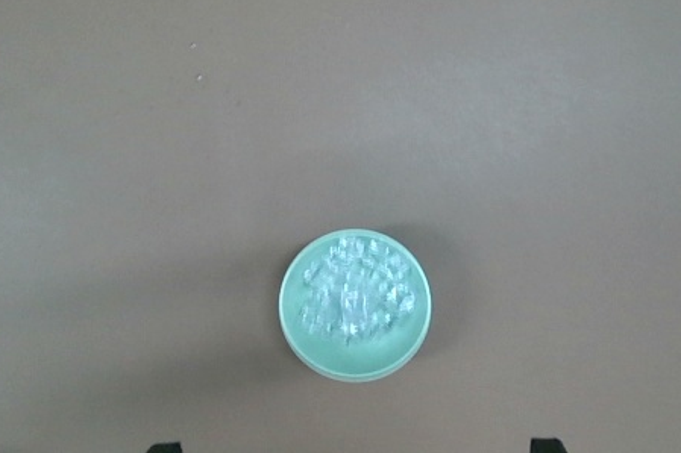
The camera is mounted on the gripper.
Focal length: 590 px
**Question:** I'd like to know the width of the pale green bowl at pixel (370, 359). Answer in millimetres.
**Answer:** 138

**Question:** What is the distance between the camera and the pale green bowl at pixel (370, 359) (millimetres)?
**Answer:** 544

